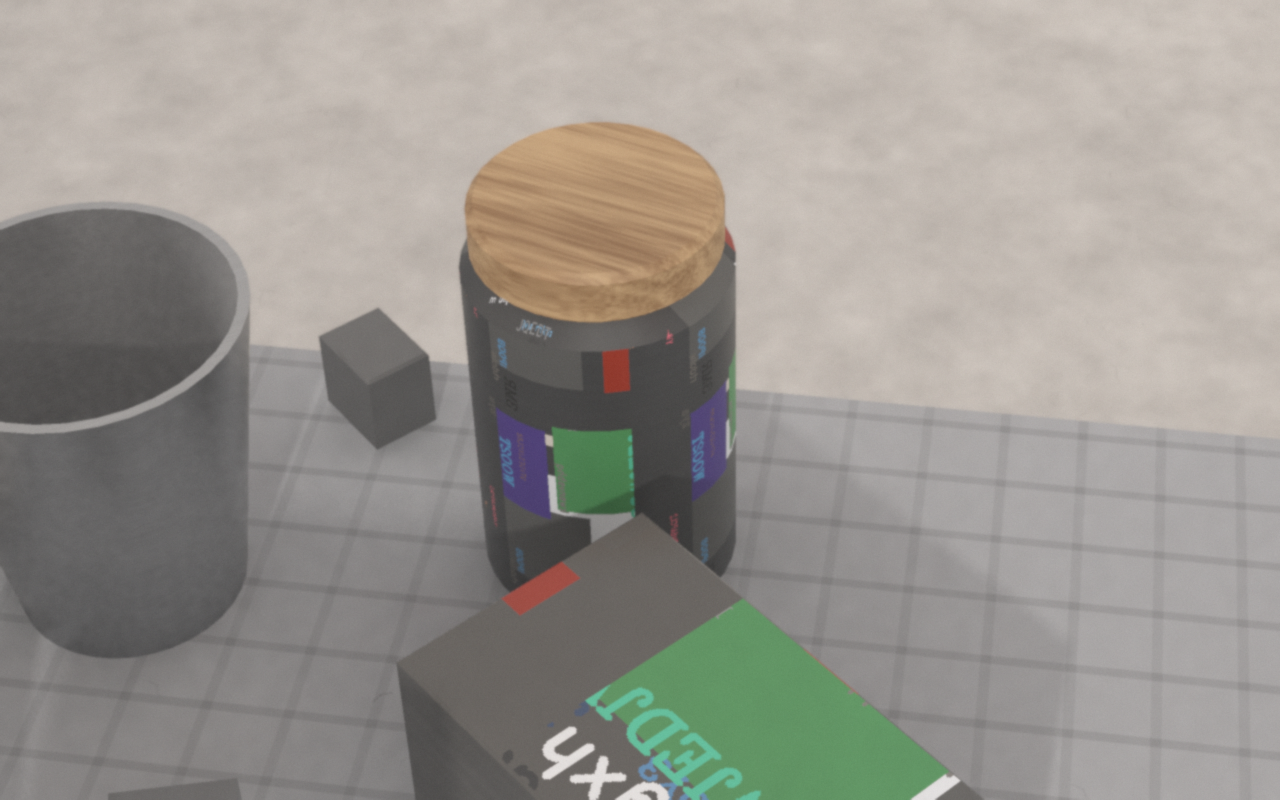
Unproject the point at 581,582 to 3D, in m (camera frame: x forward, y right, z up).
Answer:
(0.564, -0.013, -0.041)

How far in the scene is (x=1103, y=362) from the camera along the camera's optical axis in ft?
5.480

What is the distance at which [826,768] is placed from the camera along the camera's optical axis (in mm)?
523

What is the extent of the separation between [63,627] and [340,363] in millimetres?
110

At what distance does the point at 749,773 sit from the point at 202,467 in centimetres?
17.1

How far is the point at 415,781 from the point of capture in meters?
0.576

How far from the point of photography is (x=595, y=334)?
0.583 meters

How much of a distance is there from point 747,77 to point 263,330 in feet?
1.469

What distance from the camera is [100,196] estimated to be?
1.834 meters

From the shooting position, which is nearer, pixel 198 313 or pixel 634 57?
pixel 198 313

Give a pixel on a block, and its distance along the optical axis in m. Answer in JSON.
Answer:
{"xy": [378, 378], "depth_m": 0.692}

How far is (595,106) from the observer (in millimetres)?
1900

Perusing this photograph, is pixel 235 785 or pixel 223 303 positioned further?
pixel 223 303

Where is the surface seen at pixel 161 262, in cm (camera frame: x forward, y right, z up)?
(64.7, -12.5, 3.6)

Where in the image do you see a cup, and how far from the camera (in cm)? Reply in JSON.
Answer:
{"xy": [144, 477], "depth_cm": 60.0}

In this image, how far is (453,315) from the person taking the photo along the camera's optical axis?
67.87 inches

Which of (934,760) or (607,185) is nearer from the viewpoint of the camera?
(934,760)

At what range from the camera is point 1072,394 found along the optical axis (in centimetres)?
164.8

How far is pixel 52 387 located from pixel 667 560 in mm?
194
